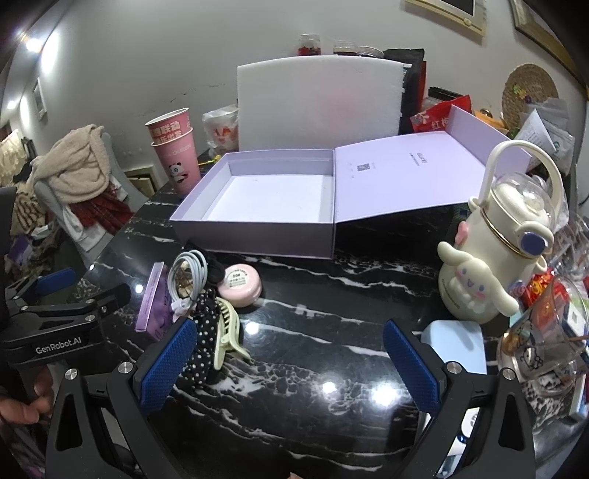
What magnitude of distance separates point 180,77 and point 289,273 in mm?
789

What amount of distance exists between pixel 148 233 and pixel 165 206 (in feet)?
0.261

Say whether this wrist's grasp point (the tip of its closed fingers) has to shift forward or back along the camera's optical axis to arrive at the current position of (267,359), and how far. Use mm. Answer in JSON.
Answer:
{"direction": "forward", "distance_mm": 72}

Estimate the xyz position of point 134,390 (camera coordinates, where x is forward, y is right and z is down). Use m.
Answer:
(0.054, -0.055, 0.049)

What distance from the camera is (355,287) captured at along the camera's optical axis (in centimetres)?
24.9

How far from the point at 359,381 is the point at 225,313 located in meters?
0.146

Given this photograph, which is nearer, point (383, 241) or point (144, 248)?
point (383, 241)

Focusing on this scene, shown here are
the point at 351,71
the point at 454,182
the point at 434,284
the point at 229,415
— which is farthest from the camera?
the point at 351,71

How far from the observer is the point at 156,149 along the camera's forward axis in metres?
0.329

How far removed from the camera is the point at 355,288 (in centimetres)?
24.8

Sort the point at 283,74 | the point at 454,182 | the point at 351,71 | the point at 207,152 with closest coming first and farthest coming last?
1. the point at 454,182
2. the point at 351,71
3. the point at 283,74
4. the point at 207,152

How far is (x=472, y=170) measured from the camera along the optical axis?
204 millimetres

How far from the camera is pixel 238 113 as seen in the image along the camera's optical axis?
0.431 meters

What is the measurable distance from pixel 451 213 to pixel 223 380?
1.030ft

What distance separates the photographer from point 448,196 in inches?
7.66

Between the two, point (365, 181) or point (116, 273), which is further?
point (116, 273)

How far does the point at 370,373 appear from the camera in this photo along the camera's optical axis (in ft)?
0.594

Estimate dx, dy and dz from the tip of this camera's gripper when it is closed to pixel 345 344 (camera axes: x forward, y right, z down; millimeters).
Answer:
(75, 52, 54)

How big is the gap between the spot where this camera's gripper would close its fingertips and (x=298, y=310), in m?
0.110

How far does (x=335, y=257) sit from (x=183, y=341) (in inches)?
8.71

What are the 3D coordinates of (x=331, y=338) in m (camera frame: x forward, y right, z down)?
(0.211, 0.040, 0.085)

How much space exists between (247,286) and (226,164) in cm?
30.1

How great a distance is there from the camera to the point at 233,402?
17.1 centimetres

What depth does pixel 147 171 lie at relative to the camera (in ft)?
2.935

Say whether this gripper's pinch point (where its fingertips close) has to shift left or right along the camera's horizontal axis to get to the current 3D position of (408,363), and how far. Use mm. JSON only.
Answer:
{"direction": "right", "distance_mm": 49}

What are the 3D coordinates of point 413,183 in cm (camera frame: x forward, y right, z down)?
(22.9, 14.4, -8.0)
